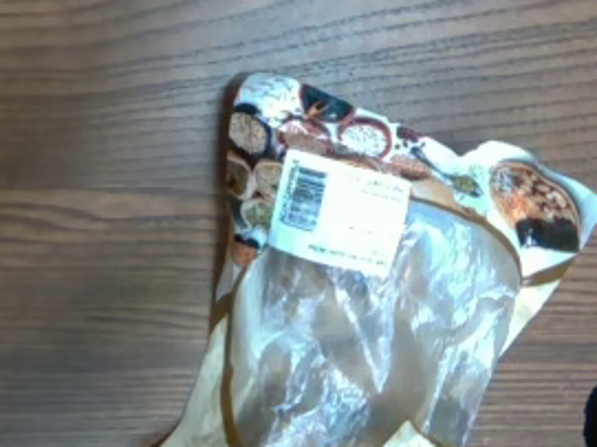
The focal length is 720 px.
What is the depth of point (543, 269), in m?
0.286
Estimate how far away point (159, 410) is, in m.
0.315
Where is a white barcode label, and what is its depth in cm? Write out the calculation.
Pixel: (342, 201)
Opposite edges: (279, 198), (402, 232)
Size in the image = √((402 - 279)² + (232 - 198)²) = 128 px
Physical size ≈ 4.8 cm
Distance = focal length × physical size / size in the image = 720 × 4.8 / 128 = 27.0 cm
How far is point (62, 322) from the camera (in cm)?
30.9
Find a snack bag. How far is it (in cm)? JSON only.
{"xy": [406, 243], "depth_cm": 27.1}
